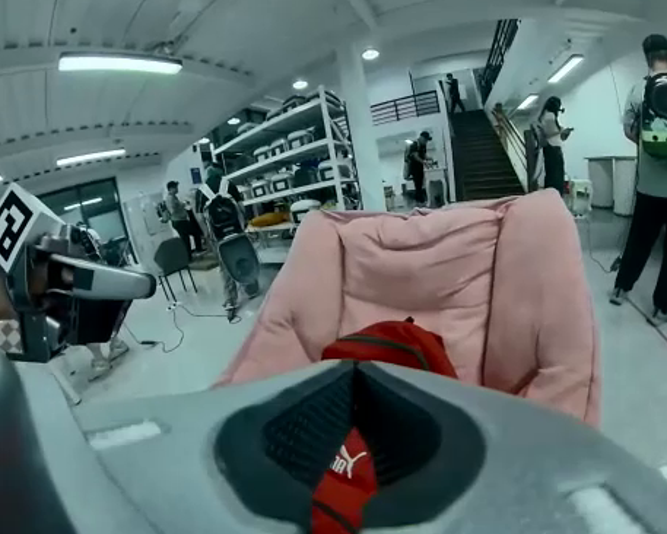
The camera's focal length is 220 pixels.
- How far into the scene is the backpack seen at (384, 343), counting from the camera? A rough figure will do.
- Looks like 33 cm.
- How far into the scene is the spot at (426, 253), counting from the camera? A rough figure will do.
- Looks like 43 cm.
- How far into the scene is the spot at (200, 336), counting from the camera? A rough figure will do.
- Looks like 185 cm.
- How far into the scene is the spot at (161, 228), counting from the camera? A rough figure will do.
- Looks like 457 cm.
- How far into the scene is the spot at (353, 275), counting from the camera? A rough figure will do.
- Looks like 55 cm.
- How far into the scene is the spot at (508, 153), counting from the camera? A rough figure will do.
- Looks like 359 cm.
